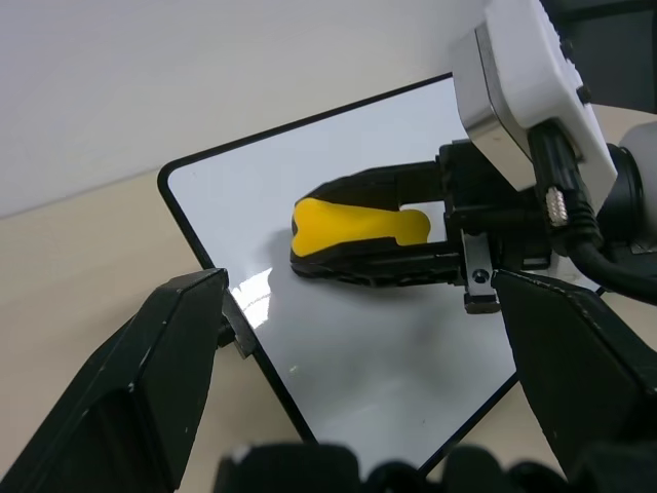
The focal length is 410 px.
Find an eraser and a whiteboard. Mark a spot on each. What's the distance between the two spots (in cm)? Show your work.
Eraser: pixel (353, 227), depth: about 18.9 cm
Whiteboard: pixel (381, 361), depth: about 19.4 cm
Difference across the image: about 6.5 cm
Depth difference = 19.4 - 18.9 = 0.5 cm
Straight-line distance = sqrt(difference across the image^2 + depth difference^2) = sqrt(6.5^2 + 0.5^2) = 6.5 cm
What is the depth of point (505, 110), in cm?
10.1
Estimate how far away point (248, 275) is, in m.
0.188
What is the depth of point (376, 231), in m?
0.188
